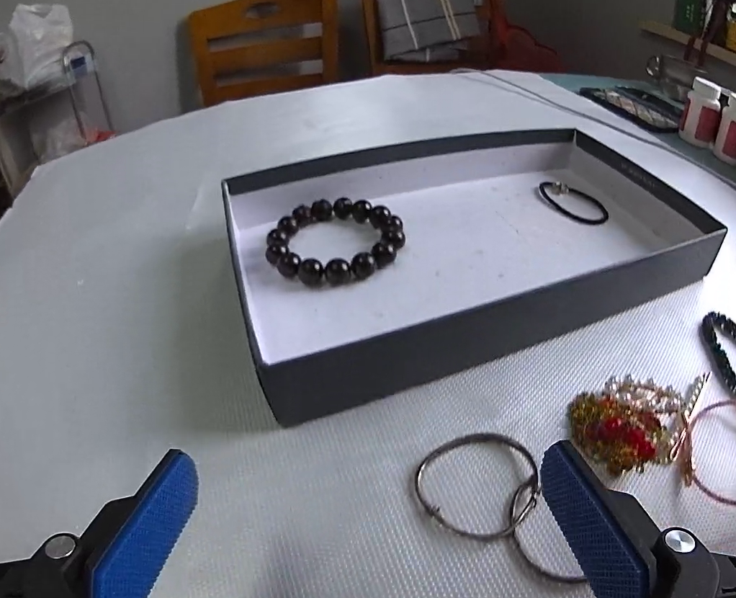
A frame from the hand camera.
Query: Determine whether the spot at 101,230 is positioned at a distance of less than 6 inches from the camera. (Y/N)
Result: N.
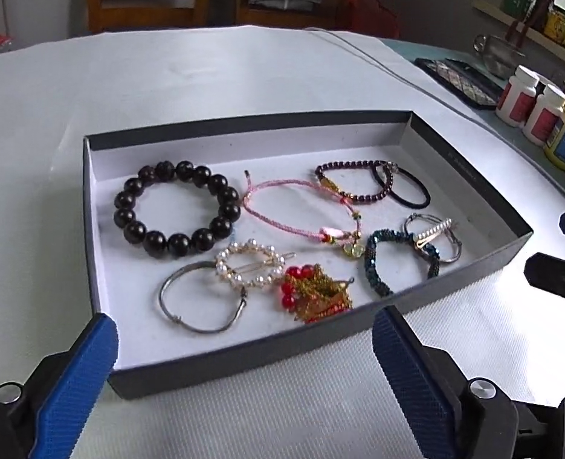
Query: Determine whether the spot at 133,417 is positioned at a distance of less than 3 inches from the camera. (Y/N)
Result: N.
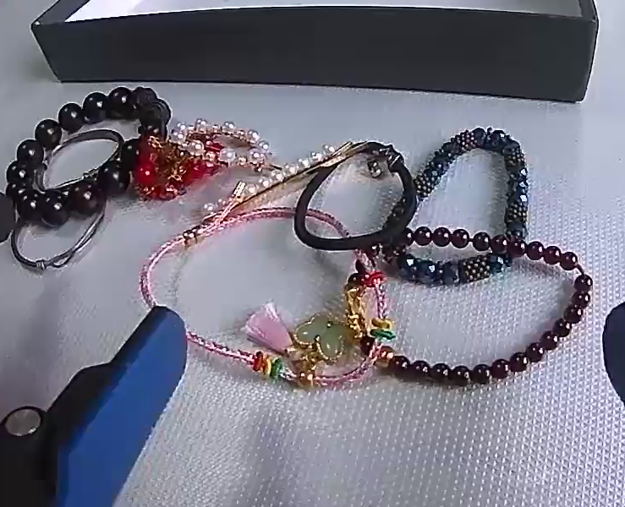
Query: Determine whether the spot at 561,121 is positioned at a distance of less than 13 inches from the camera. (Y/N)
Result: Y.
